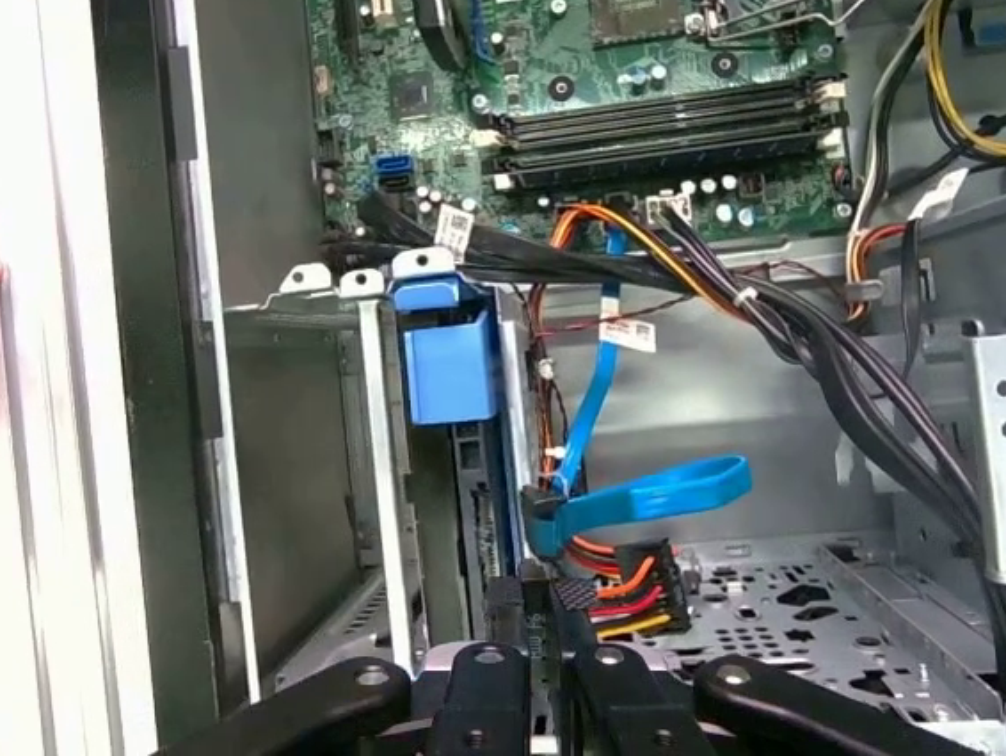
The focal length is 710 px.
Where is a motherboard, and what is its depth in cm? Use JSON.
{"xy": [521, 61], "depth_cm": 33.6}
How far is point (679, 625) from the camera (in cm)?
18.4
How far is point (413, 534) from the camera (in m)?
0.202
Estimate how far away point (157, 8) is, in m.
0.192
